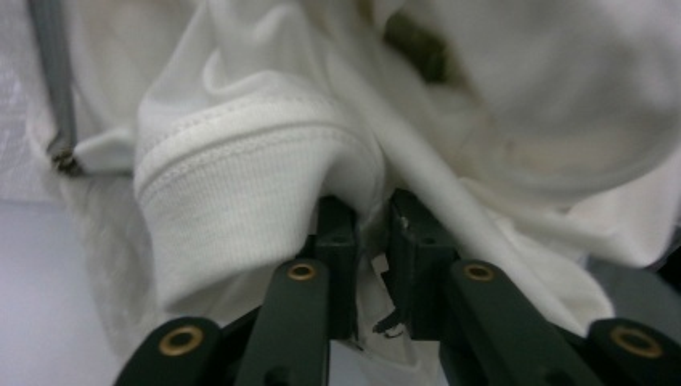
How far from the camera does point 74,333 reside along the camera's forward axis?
0.450 feet

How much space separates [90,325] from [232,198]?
0.104 m

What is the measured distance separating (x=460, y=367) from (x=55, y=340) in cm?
15.3

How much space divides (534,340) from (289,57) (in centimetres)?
7.9

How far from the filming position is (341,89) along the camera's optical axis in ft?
0.296

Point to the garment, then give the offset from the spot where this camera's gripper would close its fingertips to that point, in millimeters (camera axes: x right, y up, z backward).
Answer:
[241, 200], offset (-32, 5, 34)

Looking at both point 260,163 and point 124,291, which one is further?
point 124,291

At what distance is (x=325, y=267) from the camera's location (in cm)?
7.1

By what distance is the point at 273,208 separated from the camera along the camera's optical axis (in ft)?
0.258

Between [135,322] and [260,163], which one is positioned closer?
[260,163]

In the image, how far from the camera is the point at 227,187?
0.255ft

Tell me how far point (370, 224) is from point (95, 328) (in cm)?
11.6

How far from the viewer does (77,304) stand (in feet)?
0.460

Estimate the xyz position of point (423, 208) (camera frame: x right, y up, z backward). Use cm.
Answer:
(2.2, -0.4, -9.0)

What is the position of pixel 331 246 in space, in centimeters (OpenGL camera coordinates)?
(-0.2, -1.2, -7.6)

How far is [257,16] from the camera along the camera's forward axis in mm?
86

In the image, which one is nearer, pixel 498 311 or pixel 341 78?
pixel 498 311

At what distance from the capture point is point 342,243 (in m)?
0.077
